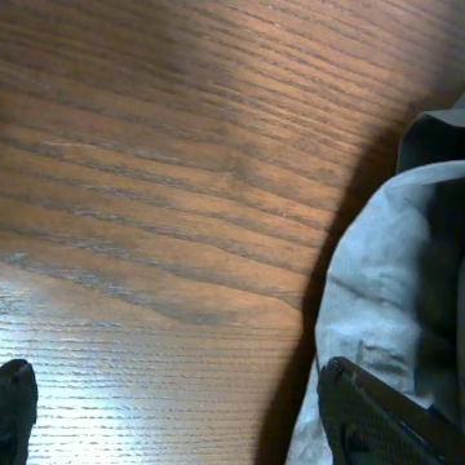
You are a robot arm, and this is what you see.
Is the gripper currently to the right of the grey cloth located at 455,271, so that it must move left? Answer yes or no.
=> No
